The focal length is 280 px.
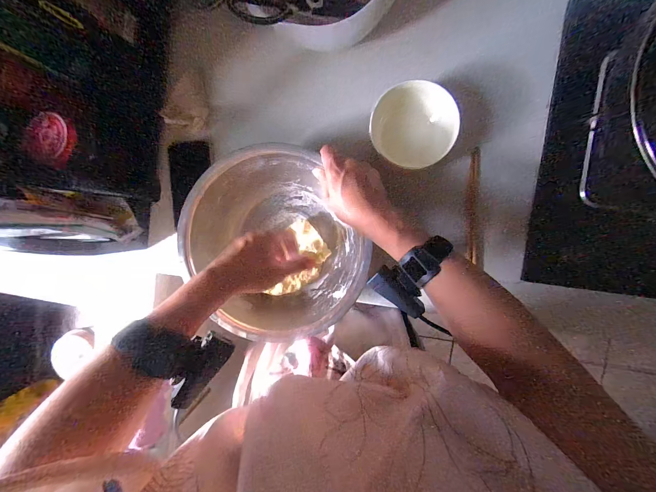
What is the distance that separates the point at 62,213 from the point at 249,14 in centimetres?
38.5

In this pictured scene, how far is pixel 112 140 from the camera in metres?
0.419

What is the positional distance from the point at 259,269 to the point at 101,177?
301mm

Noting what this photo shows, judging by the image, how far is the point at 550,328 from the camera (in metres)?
0.379

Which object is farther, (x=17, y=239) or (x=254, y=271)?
(x=17, y=239)

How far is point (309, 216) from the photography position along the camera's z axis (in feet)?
1.514

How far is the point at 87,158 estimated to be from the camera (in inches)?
15.71

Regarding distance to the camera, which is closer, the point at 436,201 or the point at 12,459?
the point at 12,459

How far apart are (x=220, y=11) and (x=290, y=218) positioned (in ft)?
1.036

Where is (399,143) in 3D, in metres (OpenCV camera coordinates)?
(0.106, -0.152, 0.420)

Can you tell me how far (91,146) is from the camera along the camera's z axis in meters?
0.401

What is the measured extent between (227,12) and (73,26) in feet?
0.640

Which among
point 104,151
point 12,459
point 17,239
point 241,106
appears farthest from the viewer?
point 241,106

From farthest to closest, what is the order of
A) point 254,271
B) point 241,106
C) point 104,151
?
point 241,106 → point 104,151 → point 254,271

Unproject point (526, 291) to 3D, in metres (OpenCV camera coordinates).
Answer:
(0.289, 0.066, 0.410)

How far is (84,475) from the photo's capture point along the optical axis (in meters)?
0.172

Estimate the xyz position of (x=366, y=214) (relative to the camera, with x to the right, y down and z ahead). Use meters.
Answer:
(0.045, -0.036, 0.330)

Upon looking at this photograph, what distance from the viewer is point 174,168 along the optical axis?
481 millimetres

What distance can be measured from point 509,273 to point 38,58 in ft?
2.290

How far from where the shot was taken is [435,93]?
377 millimetres

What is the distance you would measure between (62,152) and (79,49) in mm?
135

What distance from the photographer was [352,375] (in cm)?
30.5

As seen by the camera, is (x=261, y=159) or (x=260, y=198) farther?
(x=260, y=198)
